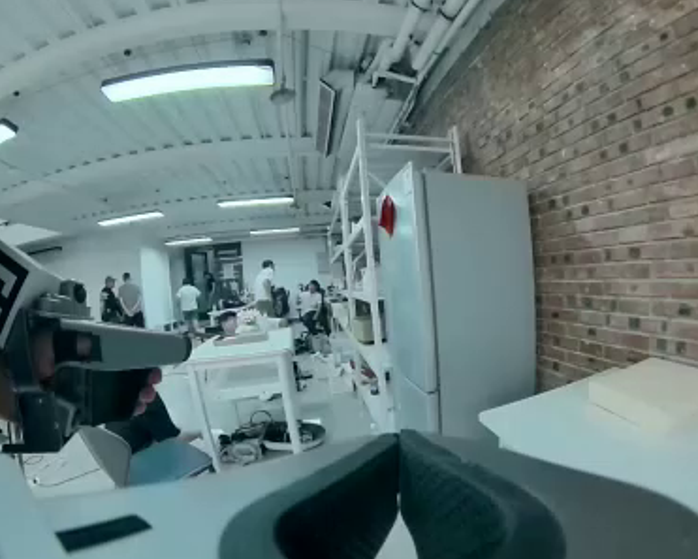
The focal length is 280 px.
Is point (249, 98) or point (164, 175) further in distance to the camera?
point (164, 175)

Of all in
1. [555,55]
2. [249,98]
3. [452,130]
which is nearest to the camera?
[555,55]

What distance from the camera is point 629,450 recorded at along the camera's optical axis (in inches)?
13.33

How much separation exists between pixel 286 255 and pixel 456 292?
382.9 cm

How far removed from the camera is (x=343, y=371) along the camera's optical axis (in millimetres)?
2706

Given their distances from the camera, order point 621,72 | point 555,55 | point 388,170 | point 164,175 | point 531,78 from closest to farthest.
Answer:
point 621,72 → point 555,55 → point 531,78 → point 388,170 → point 164,175

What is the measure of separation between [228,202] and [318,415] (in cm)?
342.4

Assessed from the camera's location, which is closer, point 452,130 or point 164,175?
point 452,130

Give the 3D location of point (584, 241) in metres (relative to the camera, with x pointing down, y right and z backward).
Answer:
(-0.156, 0.862, -0.837)

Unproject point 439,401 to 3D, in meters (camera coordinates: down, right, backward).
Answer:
(0.455, 0.326, -0.956)

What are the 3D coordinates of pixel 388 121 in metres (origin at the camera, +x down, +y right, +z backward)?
(-1.474, 0.330, -2.460)

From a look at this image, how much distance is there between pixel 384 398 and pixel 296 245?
3.458 m

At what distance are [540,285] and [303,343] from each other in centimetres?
401.5

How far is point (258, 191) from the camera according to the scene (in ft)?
15.526

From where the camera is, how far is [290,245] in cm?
453.6

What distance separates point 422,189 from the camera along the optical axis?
3.156 feet

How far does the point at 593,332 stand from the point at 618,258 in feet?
0.956

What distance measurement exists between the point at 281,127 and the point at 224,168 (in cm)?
130.0

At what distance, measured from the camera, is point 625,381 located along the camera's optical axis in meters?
0.504

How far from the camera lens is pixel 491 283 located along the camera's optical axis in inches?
39.41

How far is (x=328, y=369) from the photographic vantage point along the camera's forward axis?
3007 millimetres

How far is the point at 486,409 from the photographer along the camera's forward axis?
0.989 metres

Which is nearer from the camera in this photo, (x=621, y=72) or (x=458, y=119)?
(x=621, y=72)
